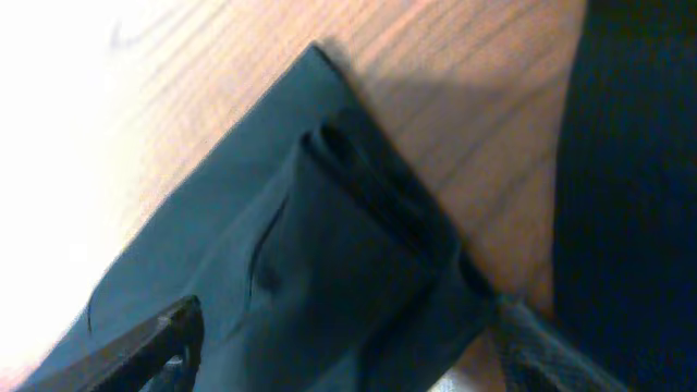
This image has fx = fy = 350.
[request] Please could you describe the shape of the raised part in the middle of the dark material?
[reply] A raised, rounded fold
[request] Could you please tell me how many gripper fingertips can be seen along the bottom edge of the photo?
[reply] Two gripper fingertips can be seen along the bottom edge.
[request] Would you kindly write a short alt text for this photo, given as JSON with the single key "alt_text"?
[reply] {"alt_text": "Blurry close-up of folded dark fabric on a wood-grain surface, seen from a gripper camera"}
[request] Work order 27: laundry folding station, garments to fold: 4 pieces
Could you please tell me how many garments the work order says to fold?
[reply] The work order says to fold 4 pieces.
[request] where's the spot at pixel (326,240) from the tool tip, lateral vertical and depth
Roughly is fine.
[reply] 7mm to the left, 4mm up, 37mm forward.
